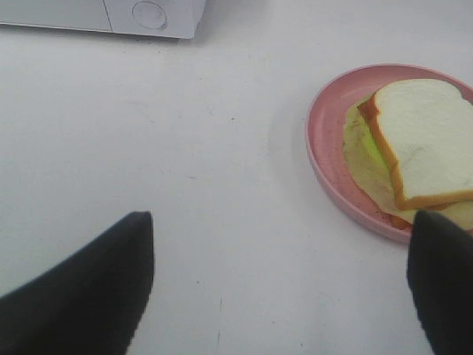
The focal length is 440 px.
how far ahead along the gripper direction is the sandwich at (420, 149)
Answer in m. 0.25 m
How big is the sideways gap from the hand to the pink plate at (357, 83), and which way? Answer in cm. 9 cm right
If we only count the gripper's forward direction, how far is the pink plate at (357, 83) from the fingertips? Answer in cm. 36 cm
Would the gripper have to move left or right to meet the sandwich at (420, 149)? right
